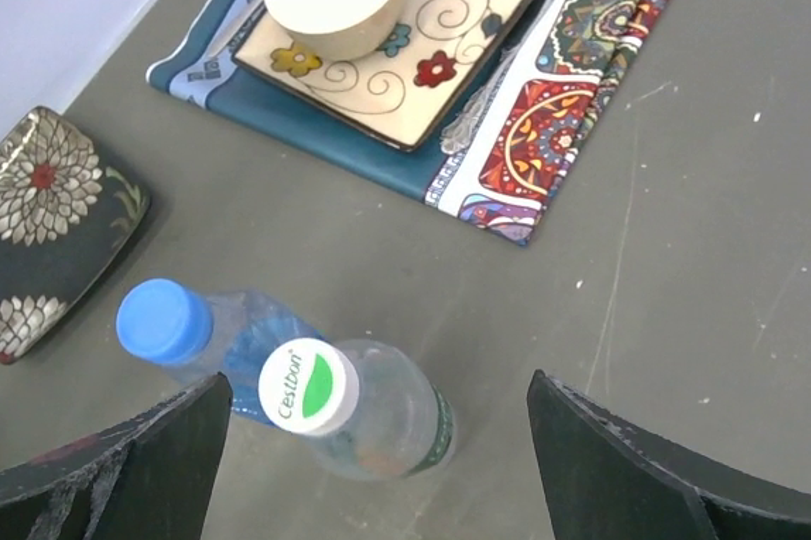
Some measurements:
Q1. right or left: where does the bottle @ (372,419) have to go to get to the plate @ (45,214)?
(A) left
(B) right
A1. A

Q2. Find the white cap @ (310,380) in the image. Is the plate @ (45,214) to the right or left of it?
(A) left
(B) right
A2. A

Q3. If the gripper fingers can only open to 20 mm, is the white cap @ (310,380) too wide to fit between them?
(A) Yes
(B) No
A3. A

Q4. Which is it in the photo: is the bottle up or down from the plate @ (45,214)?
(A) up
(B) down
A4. B

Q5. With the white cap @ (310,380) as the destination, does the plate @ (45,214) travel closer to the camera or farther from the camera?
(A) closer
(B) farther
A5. A

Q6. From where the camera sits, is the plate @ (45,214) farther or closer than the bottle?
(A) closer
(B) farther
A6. B

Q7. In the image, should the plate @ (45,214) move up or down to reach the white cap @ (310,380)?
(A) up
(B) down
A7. B

